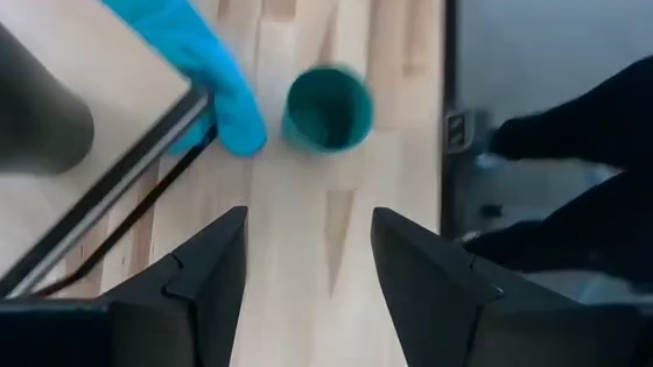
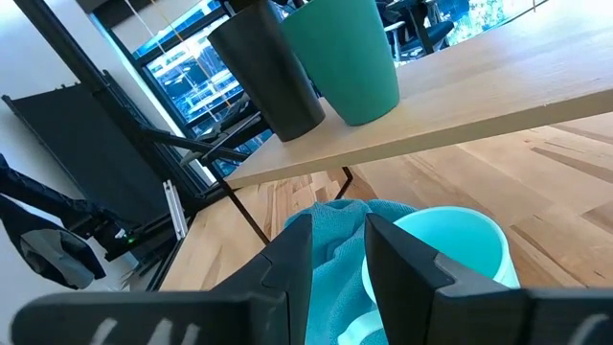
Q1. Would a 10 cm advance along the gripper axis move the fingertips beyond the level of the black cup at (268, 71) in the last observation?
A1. nope

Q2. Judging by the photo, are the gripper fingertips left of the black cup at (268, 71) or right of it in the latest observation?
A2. right

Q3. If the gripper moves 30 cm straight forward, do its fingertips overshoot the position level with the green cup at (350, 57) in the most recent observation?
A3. yep

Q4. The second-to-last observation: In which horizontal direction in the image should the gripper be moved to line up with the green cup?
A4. right

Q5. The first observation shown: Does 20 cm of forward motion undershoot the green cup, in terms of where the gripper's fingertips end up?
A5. yep

